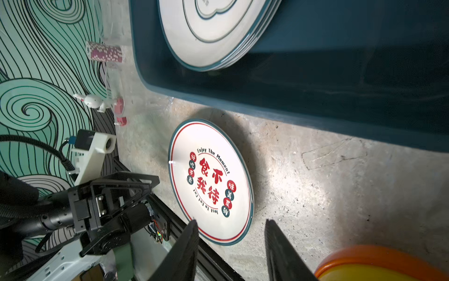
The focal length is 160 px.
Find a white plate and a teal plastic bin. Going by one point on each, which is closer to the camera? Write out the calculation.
White plate: pixel (211, 181), depth ≈ 27.7 cm
Teal plastic bin: pixel (315, 72), depth ≈ 15.0 cm
Compare the depths: 15.0 < 27.7
Answer: teal plastic bin
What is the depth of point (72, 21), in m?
0.467
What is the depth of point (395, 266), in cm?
10.2
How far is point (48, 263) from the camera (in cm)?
32.1
